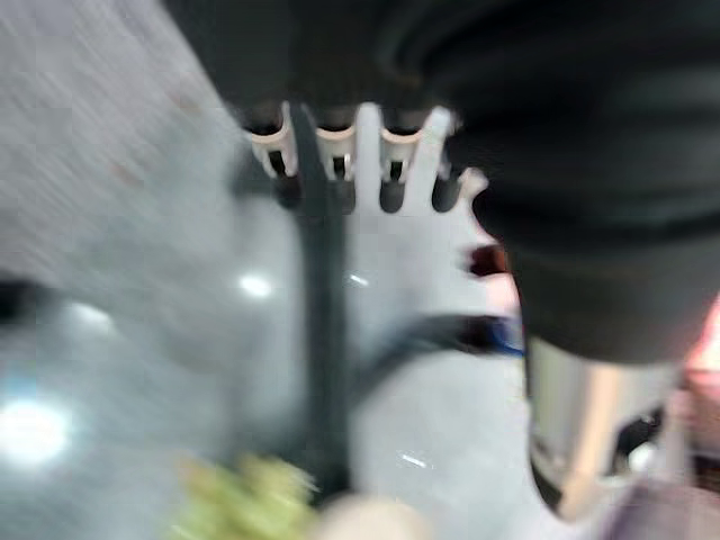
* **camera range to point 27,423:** 19.8 in.
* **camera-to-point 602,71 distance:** 1.5 in.
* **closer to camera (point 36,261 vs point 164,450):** Point 36,261.
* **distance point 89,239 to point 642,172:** 27.2 in.
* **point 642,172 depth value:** 1.6 in.
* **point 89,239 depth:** 21.8 in.
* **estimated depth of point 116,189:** 22.8 in.
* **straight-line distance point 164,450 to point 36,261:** 13.9 in.
